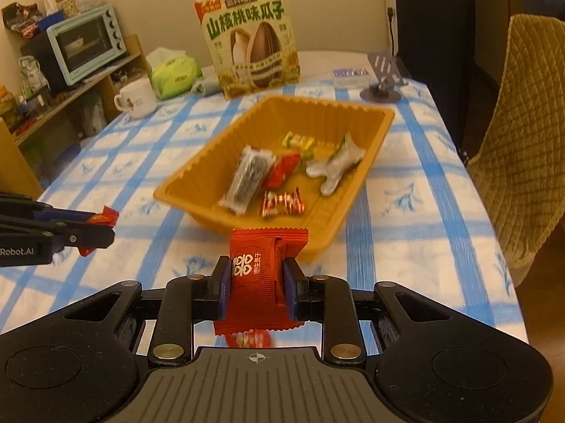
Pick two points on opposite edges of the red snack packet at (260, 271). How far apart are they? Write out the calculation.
True size ≈ 5.1 cm
Endpoints: (258, 330), (263, 228)
Size in the image = sqrt((263 - 258)^2 + (330 - 228)^2) = 102 px
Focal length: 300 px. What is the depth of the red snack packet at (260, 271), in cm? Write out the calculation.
Depth = focal length * true size / size in the image = 300 * 5.1 / 102 = 15.0 cm
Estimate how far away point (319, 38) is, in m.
1.19
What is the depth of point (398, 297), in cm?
7.9
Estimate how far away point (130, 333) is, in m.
0.07
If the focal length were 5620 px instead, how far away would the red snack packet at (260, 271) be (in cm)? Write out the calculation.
Depth = focal length * true size / size in the image = 5620 * 5.1 / 102 = 281.0 cm
